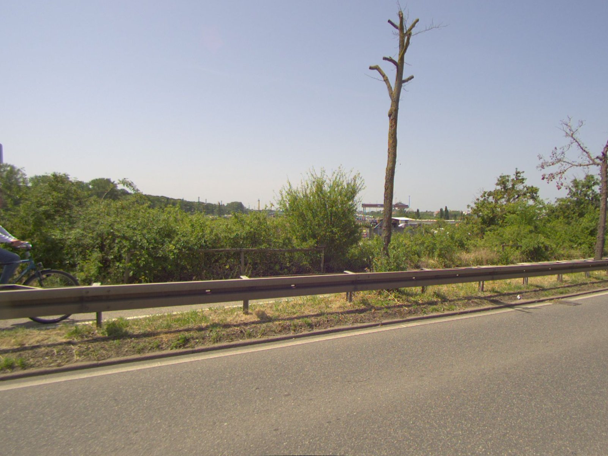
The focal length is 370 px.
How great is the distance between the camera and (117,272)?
7344 millimetres

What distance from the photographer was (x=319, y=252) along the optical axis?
33.5 ft

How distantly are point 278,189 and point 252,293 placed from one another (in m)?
6.24

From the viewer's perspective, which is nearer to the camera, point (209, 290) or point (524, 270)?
point (209, 290)

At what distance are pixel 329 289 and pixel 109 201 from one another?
568cm

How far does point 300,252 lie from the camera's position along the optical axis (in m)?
11.0

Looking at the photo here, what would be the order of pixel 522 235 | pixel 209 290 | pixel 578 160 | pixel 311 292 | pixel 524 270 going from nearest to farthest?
1. pixel 209 290
2. pixel 311 292
3. pixel 524 270
4. pixel 578 160
5. pixel 522 235

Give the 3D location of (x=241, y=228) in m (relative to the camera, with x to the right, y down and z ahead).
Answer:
(-1.56, 0.00, 9.28)

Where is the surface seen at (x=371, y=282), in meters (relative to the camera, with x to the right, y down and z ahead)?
(1.18, 0.92, 6.54)

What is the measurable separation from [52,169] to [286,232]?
5.92 m

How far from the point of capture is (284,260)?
994cm

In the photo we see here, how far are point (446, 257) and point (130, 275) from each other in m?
11.0

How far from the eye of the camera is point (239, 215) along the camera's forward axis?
9572 mm

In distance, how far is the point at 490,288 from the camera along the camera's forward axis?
29.3 feet

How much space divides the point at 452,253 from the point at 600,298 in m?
5.74

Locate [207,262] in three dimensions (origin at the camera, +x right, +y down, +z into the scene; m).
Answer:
(-2.39, 0.82, 9.27)

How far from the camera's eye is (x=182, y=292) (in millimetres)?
4921

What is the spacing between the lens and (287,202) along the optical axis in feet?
35.3

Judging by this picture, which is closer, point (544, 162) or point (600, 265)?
point (600, 265)

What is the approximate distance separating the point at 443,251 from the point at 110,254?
1146 centimetres

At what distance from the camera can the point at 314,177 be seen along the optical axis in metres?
10.5

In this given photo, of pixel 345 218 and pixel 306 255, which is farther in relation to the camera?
pixel 306 255

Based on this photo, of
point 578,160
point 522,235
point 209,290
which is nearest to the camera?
point 209,290
